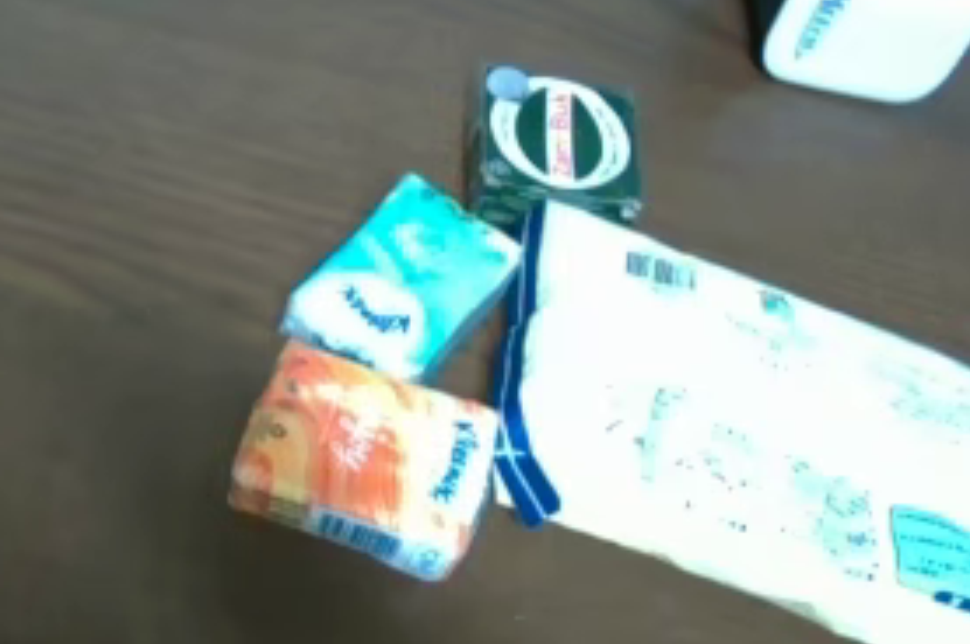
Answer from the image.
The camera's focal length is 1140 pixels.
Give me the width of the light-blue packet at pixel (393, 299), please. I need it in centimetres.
roughly 4.8 cm
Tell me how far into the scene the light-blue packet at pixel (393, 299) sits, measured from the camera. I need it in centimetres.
37.0 cm, roughly.
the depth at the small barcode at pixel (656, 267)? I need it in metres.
Maybe 0.384 m.
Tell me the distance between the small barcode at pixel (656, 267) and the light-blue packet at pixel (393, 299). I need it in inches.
The distance is about 3.6 in.
